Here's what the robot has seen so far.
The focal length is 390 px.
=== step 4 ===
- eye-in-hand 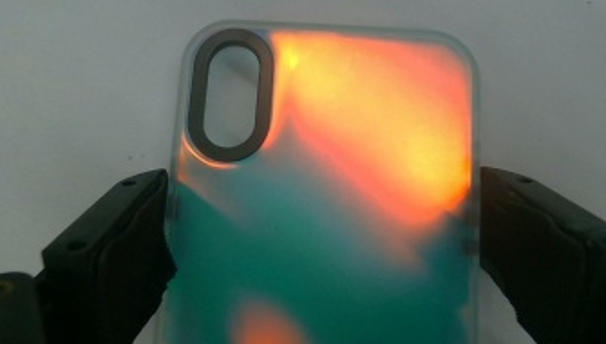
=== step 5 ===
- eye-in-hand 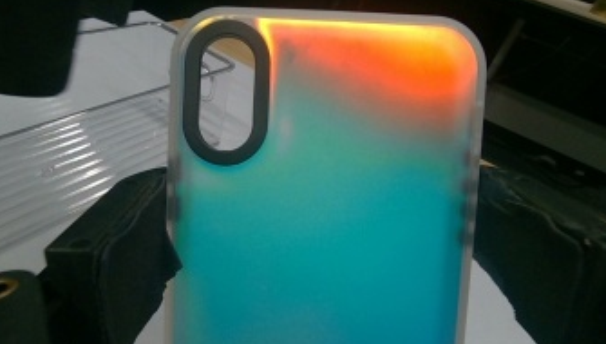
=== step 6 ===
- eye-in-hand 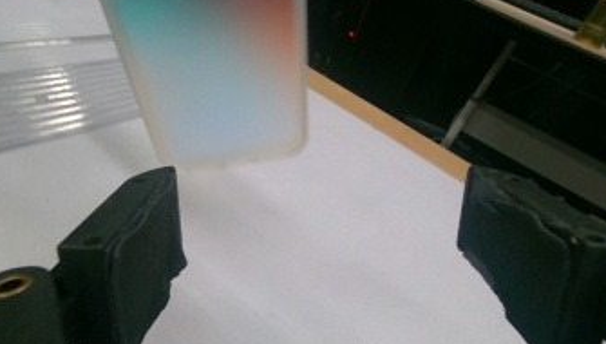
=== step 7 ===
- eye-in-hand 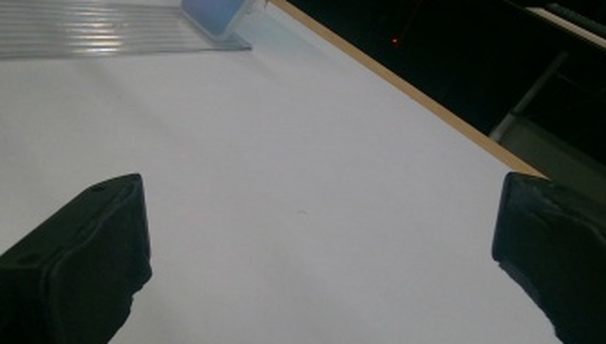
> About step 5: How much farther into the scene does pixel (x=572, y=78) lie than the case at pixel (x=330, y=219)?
Pixel (x=572, y=78) is farther by 141.6 cm.
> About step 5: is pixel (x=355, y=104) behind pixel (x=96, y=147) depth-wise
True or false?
false
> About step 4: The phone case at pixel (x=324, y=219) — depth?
It's about 8.5 cm away.
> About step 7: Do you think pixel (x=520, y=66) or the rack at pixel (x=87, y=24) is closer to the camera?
That's the rack at pixel (x=87, y=24).
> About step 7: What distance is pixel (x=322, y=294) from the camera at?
It's about 20.5 cm away.
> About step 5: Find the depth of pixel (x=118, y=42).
I'd estimate 43.9 cm.
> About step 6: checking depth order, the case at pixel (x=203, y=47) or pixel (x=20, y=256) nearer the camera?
The case at pixel (x=203, y=47), I think.
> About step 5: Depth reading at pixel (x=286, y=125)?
Maybe 8.0 cm.
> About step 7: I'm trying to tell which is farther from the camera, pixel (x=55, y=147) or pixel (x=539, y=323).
My answer is pixel (x=539, y=323).
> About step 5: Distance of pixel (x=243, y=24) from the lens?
It's roughly 7.7 cm from the lens.
